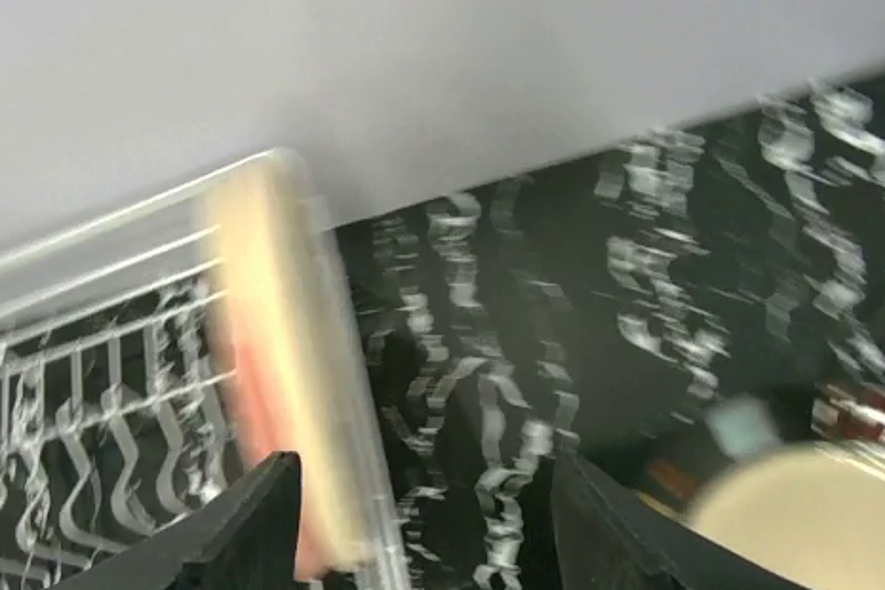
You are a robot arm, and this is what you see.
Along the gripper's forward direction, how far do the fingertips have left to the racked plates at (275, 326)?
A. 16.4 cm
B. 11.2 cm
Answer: B. 11.2 cm
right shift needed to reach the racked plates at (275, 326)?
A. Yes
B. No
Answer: B. No
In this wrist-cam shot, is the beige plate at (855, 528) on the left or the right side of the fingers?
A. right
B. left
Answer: A. right
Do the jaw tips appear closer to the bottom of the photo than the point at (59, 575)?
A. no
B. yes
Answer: A. no
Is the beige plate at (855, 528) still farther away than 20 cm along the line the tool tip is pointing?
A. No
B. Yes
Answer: A. No
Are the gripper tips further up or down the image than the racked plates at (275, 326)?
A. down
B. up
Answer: A. down
